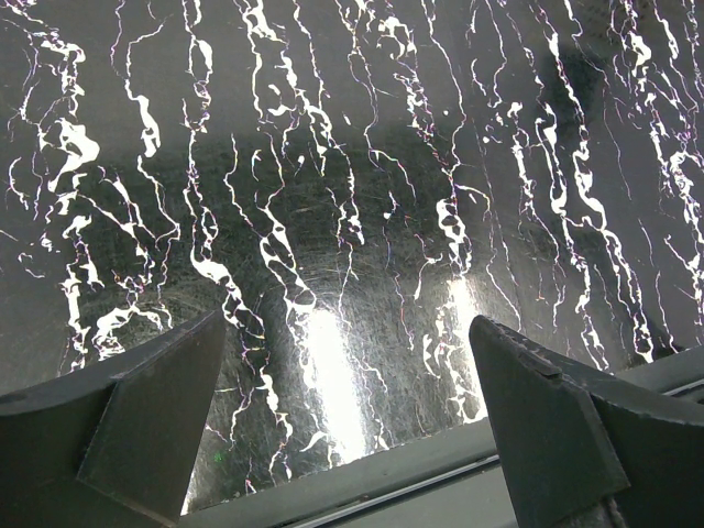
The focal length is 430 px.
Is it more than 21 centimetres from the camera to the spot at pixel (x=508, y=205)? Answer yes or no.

yes

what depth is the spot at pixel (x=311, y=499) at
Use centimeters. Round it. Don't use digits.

thirty-four centimetres

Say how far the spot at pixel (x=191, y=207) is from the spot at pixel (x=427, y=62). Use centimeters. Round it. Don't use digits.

twenty-seven centimetres

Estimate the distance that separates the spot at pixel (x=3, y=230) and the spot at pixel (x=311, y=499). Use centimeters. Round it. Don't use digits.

thirty-one centimetres

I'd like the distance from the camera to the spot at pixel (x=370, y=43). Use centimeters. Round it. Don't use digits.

forty-one centimetres

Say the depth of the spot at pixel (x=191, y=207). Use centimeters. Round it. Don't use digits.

thirty-four centimetres

